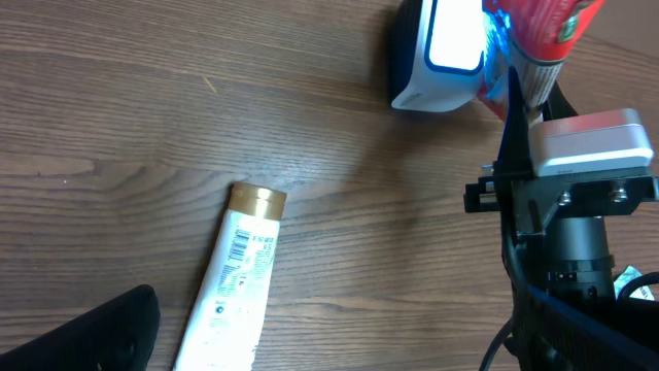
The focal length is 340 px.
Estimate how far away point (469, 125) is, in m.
0.424
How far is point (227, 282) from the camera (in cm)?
28.3
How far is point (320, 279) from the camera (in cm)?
34.8
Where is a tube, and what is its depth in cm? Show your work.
Location: (224, 324)
Edge pixels: (205, 274), (266, 293)
Span in pixels = √((266 - 205)² + (293 - 274)²) = 64 px
Physical span ≈ 5.5 cm
Depth = focal length × physical span / span in pixels = 340 × 5.5 / 64 = 29.2 cm
